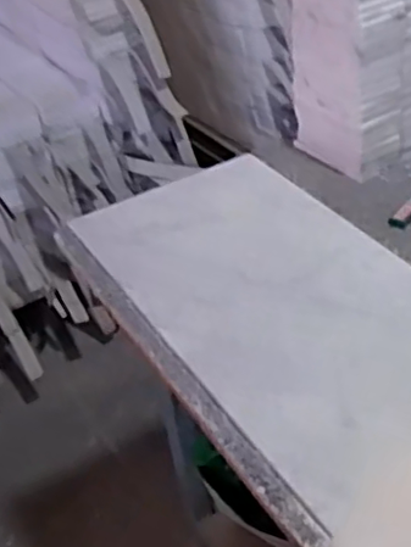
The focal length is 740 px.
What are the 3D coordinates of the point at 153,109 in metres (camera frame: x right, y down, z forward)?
(-0.134, -0.425, 1.951)

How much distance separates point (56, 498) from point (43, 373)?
385 millimetres

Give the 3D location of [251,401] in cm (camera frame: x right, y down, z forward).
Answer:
(4.7, 13.0, 74.8)

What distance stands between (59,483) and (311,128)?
3.256 ft

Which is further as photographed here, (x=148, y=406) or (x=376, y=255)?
(x=148, y=406)

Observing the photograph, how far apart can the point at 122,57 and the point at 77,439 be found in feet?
3.222

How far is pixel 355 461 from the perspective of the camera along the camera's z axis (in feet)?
2.191

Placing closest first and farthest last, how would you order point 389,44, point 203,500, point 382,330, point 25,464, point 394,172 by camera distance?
1. point 382,330
2. point 389,44
3. point 394,172
4. point 203,500
5. point 25,464

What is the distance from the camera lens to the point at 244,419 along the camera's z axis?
0.735 m

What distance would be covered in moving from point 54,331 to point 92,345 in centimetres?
10.8

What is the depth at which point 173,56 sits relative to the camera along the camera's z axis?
8.776 ft

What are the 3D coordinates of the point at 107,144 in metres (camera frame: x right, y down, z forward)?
(-0.255, -0.340, 1.989)

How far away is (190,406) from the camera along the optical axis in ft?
2.556

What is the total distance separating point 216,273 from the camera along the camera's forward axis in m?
0.902

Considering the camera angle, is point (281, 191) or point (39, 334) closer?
point (281, 191)

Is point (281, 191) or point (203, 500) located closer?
point (281, 191)

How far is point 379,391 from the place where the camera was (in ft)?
2.393

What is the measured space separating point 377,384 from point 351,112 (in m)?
0.451

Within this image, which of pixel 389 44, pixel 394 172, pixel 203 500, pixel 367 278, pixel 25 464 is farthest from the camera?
pixel 25 464

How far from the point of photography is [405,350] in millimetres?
771

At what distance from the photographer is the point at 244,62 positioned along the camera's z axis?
229.3cm

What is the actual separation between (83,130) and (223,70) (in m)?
0.635

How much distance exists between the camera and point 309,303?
841 mm
